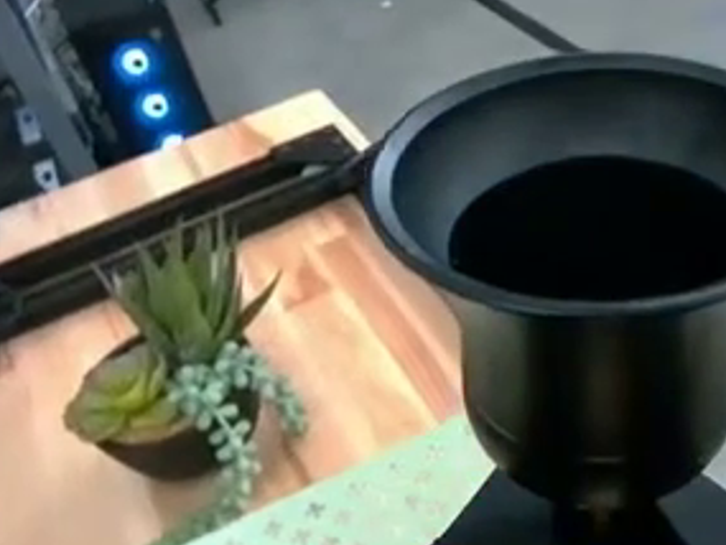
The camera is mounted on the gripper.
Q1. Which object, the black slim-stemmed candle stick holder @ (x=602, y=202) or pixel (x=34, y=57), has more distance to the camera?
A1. pixel (x=34, y=57)

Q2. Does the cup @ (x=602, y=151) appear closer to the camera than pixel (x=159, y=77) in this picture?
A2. Yes

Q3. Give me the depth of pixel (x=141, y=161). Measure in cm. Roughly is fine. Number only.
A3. 81

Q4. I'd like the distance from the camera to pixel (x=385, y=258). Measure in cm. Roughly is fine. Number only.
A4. 62

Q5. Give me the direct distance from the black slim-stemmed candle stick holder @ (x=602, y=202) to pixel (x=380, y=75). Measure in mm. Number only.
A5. 2566

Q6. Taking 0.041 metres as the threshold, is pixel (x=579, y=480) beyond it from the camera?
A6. Yes

